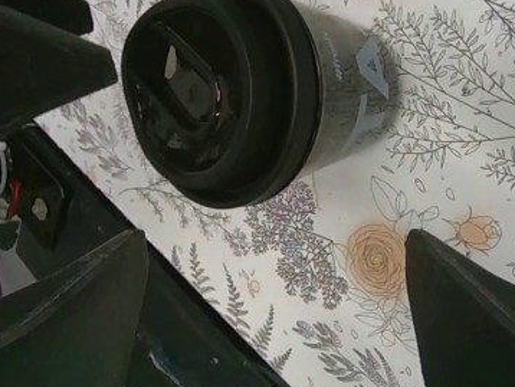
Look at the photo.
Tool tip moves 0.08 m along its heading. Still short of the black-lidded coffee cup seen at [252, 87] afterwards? No
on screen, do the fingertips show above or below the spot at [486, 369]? Above
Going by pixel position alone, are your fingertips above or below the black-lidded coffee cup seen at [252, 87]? Below
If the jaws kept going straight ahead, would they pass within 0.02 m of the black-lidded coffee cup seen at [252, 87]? Yes
